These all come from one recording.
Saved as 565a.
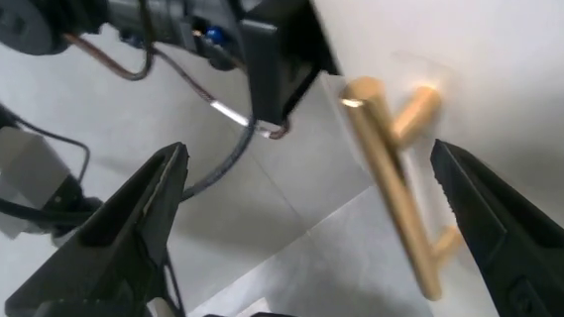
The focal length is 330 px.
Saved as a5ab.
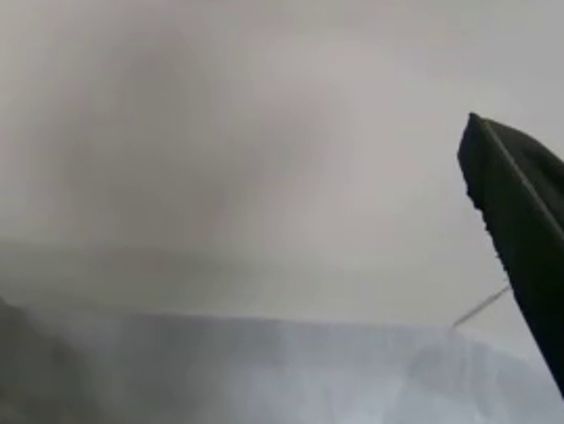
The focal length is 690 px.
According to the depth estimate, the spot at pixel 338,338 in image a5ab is 0.76 m from the camera.
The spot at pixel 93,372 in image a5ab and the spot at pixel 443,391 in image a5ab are 0.36 m apart.
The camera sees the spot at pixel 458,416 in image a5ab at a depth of 0.73 m.
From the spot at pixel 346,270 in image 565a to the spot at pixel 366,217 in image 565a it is 0.15 m.
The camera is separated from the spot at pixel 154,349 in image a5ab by 0.73 m.
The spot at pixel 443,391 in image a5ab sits 0.74 m from the camera.
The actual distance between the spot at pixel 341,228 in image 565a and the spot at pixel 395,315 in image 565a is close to 0.26 m.
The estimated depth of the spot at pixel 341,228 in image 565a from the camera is 0.90 m.
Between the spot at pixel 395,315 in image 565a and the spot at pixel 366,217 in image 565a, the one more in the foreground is the spot at pixel 395,315 in image 565a.
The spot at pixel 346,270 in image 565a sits 0.83 m from the camera.
